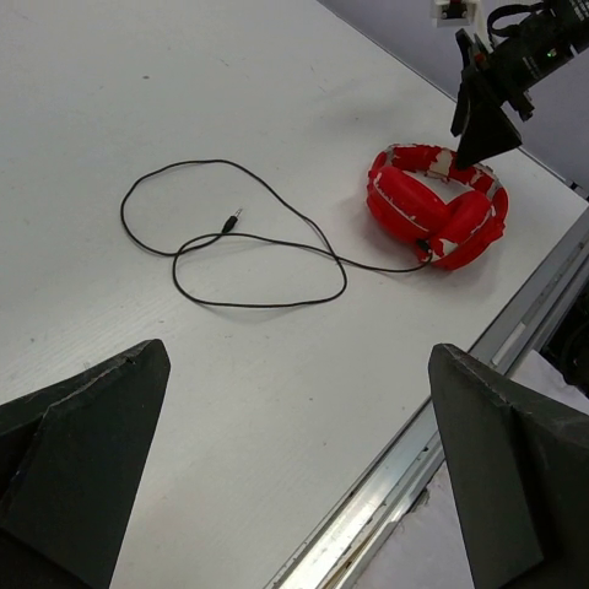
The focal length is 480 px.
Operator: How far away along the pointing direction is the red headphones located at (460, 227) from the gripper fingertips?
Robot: 269 mm
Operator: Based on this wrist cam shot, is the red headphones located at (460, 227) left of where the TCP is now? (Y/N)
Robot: N
